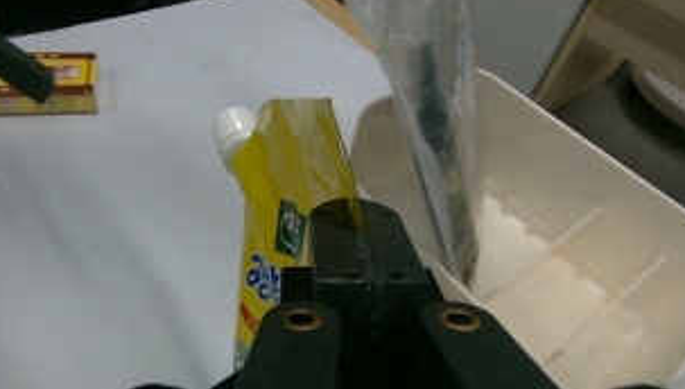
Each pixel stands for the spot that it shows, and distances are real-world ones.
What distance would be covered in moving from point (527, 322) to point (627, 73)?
75.81 inches

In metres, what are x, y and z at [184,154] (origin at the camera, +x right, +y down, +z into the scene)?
(-0.132, -0.033, 0.400)

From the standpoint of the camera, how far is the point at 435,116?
0.235 meters

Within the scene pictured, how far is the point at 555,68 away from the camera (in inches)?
58.07

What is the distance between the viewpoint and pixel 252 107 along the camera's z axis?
456mm

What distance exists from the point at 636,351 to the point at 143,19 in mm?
544

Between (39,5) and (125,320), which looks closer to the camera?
(125,320)

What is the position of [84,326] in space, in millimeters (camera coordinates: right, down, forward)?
(-159, 81, 287)

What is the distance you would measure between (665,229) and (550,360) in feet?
0.372

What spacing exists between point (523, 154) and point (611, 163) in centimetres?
6.4

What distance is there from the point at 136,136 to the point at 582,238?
36.2 centimetres

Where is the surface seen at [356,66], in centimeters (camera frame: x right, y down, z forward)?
(1.3, -13.7, 53.5)

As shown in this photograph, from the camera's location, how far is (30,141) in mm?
377

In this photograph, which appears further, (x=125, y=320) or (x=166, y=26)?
(x=166, y=26)

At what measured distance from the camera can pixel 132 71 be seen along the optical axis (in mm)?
460

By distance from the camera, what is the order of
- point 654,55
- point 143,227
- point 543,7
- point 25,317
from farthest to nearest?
point 543,7, point 654,55, point 143,227, point 25,317

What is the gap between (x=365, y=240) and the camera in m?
0.099

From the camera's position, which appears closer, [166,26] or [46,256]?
[46,256]

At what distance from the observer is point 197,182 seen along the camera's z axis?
38.2 centimetres

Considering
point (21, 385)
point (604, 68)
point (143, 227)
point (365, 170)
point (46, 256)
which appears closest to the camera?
point (21, 385)

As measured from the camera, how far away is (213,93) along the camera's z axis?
459mm

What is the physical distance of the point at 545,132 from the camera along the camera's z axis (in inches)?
14.72

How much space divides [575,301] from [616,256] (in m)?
0.043
